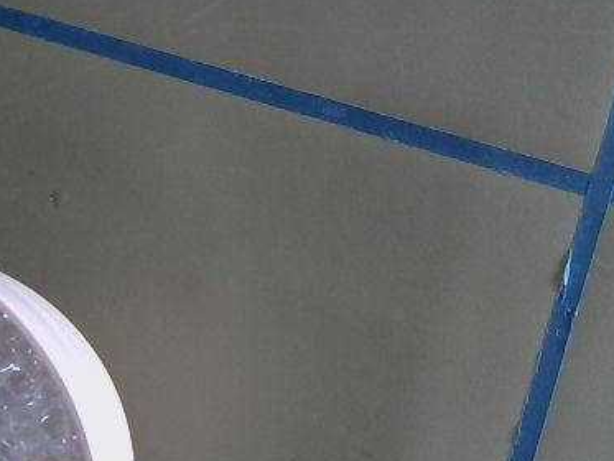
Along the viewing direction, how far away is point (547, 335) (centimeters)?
32.2cm
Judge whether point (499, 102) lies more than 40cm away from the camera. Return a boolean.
false
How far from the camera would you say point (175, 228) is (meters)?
0.354m
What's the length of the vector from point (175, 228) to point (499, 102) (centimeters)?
15.6cm
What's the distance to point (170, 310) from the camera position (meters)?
0.354m
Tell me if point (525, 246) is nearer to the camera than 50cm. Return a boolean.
true
